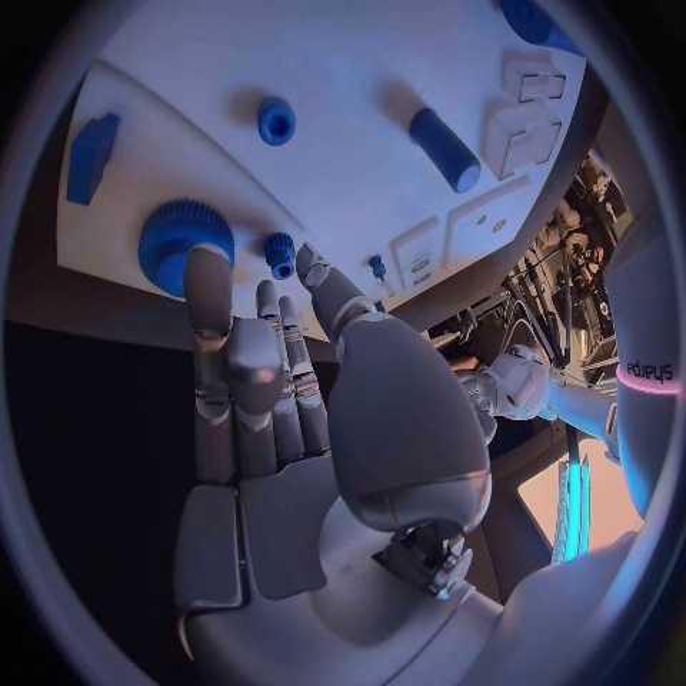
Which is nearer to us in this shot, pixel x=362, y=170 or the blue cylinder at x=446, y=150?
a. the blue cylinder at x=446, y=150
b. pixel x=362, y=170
a.
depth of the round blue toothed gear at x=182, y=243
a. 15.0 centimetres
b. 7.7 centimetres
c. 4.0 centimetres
b.
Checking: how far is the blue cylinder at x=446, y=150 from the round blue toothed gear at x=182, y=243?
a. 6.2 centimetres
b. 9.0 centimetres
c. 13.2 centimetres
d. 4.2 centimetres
c.
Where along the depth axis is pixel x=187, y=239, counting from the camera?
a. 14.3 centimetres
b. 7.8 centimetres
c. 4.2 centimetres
b.
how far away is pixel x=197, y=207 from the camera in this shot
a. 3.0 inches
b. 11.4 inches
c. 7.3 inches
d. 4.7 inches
a.
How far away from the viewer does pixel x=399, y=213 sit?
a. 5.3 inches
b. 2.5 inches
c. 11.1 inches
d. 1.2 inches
a.
